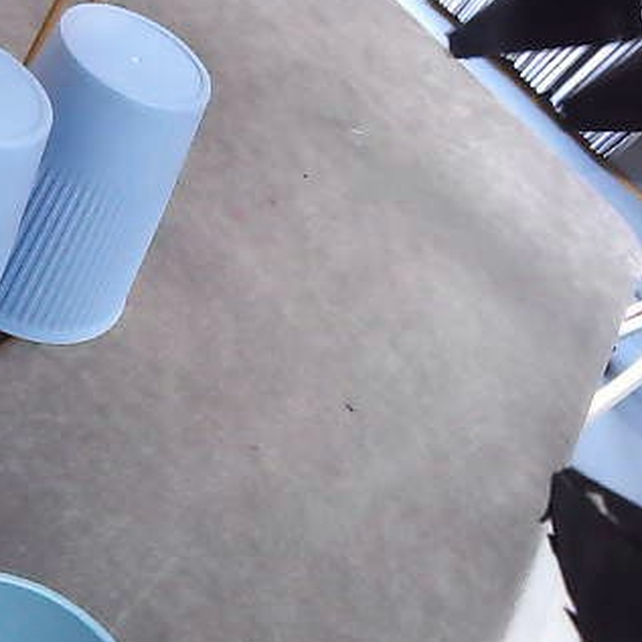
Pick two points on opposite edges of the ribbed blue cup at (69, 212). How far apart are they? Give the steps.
Real size ≈ 12.5 cm
Endpoints: (21, 338), (145, 19)
Apparent size = √((145 − 21)² + (338 − 19)²) = 342 px
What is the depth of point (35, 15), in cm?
56.8
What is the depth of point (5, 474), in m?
0.36
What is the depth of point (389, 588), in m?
0.43
